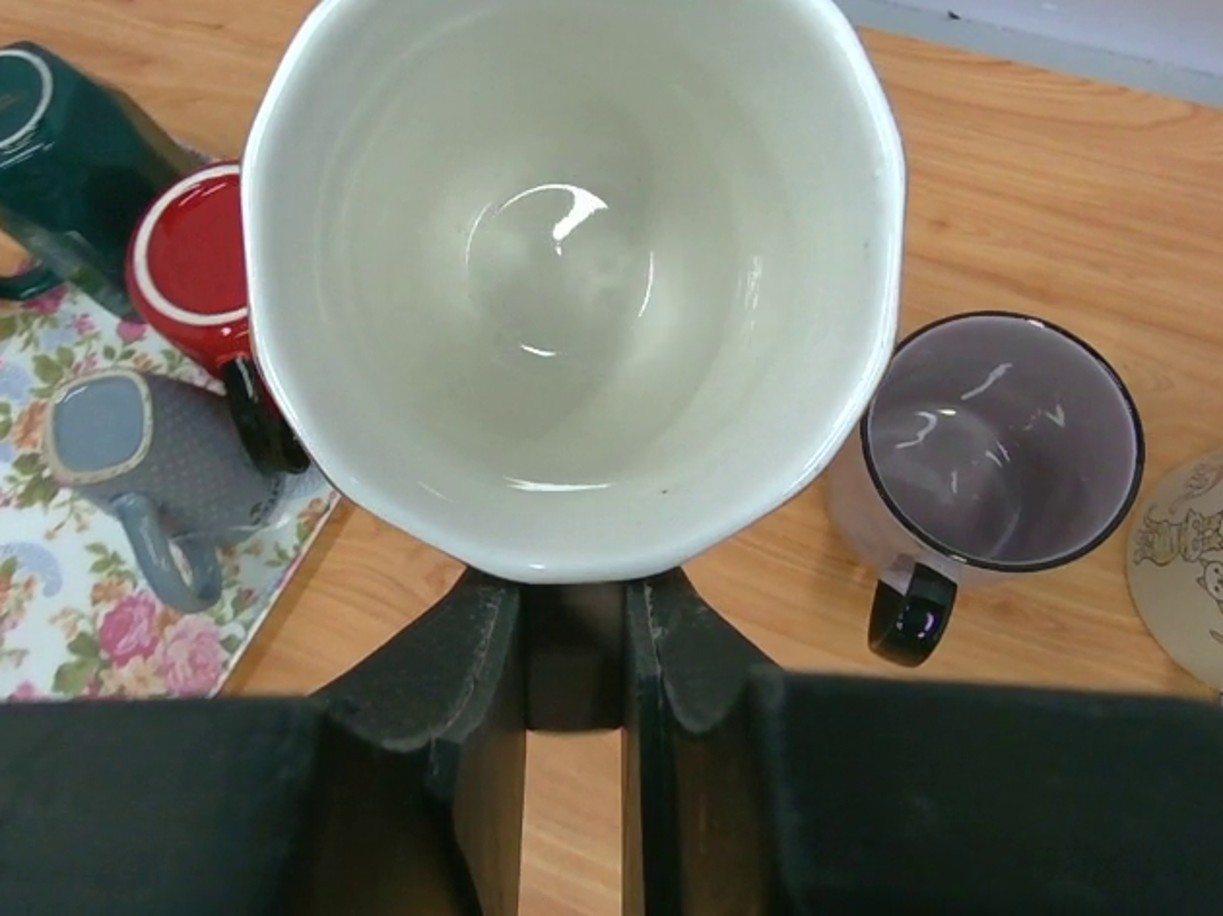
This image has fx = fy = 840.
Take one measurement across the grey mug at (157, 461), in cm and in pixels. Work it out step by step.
Actual span ≈ 9.1 cm
Edges: (84, 377), (228, 542)
Span in pixels = √((228 - 84)² + (542 - 377)²) = 219 px
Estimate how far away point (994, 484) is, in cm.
34.4
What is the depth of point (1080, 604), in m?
0.335
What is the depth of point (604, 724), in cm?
11.9
